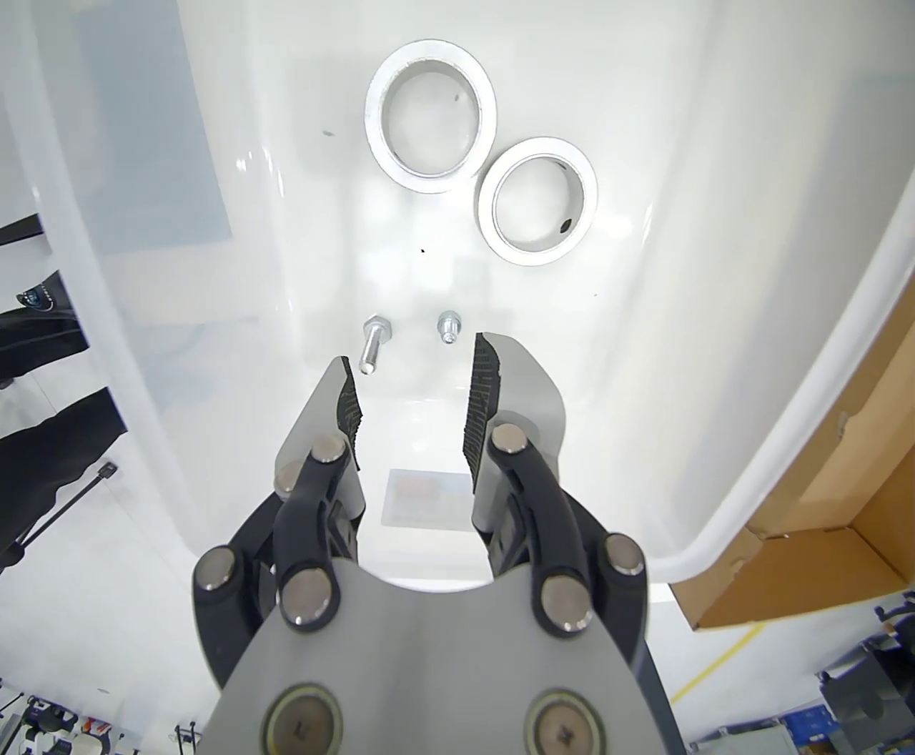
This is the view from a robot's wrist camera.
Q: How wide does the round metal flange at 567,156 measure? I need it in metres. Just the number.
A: 0.051
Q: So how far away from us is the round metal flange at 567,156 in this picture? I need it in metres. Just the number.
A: 0.129
